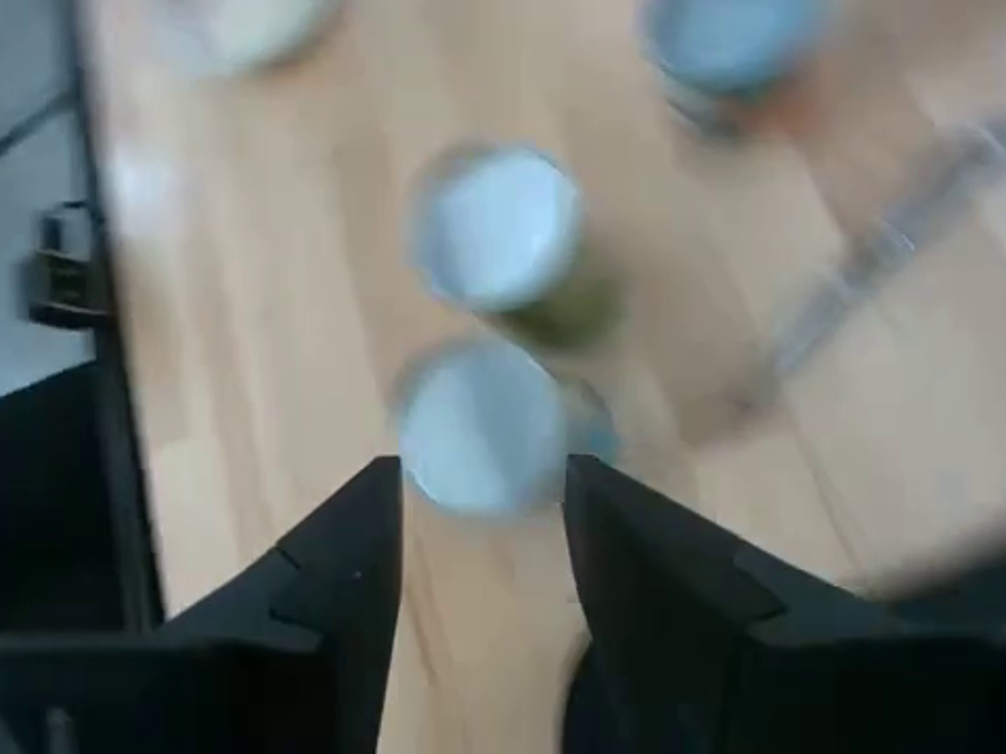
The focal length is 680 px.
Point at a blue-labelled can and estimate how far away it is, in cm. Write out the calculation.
Location: (480, 426)
Edges: (457, 342), (540, 508)
Span in pixels = √((540 - 457)² + (508 - 342)²) = 186 px
True span ≈ 6.9 cm
Distance = focal length × true span / span in pixels = 680 × 6.9 / 186 = 25.2 cm
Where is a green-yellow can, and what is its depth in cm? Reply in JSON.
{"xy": [493, 231], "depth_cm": 26.2}
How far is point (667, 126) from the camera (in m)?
0.33
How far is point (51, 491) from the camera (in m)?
0.68
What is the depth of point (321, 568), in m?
0.07
